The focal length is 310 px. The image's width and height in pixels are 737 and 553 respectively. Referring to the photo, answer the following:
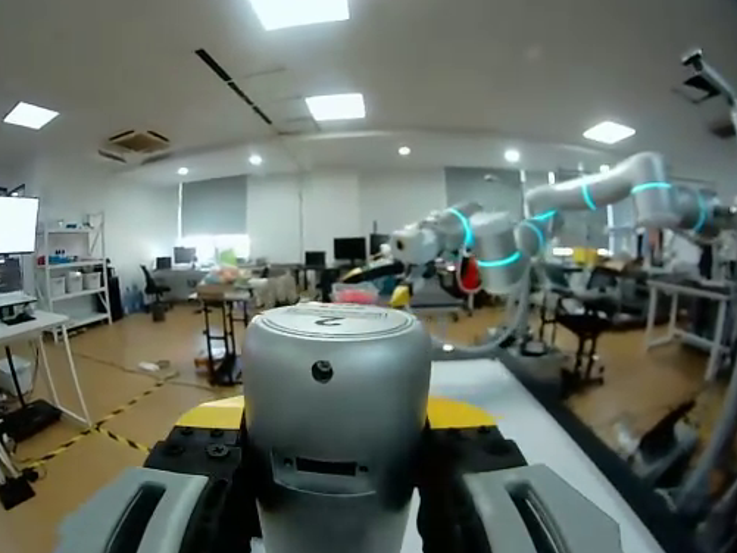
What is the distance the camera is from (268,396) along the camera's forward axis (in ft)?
0.231

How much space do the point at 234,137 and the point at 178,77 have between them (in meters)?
1.766

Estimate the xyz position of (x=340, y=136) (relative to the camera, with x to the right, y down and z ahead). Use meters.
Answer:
(-0.347, -1.867, 3.839)

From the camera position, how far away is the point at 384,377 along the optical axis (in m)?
0.070

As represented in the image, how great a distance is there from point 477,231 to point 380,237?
415.2cm

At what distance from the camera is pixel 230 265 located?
89.01 inches

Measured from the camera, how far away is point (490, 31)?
1665 mm

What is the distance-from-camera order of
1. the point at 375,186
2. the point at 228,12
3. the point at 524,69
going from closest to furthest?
the point at 228,12, the point at 524,69, the point at 375,186

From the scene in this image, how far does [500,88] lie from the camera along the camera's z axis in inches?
100.44

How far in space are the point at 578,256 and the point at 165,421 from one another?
5.445 metres

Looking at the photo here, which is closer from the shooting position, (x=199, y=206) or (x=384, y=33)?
(x=384, y=33)

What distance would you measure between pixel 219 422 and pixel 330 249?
190.37 inches

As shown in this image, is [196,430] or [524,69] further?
[524,69]

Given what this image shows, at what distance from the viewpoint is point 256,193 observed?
4.836m

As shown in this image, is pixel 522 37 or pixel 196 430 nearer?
pixel 196 430

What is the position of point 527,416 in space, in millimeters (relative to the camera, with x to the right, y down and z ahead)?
(305, 265, 493)

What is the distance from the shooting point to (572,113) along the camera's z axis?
2795mm

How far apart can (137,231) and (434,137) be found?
5000 millimetres

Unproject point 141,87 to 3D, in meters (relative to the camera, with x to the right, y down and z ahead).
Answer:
(-2.016, -1.719, 1.870)

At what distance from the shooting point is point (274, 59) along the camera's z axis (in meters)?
2.029

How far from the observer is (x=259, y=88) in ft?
8.163

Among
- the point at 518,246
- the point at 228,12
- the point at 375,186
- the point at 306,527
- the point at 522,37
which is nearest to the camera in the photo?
the point at 306,527

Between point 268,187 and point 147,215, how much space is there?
90.62 inches
